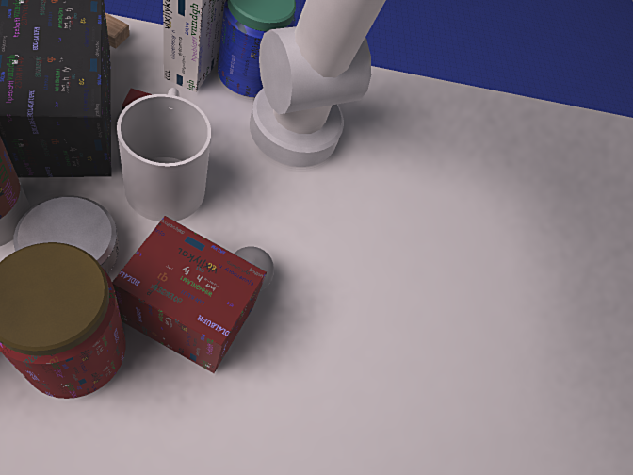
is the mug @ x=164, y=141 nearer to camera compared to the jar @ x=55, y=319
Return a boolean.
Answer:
False
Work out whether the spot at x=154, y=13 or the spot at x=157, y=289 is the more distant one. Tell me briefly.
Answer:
It's the spot at x=154, y=13.
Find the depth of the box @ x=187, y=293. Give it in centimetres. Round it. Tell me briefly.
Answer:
41 centimeters, roughly.
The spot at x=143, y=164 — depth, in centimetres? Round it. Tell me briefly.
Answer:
Around 45 centimeters.
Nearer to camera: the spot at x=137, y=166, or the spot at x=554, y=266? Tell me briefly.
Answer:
Going with the spot at x=137, y=166.
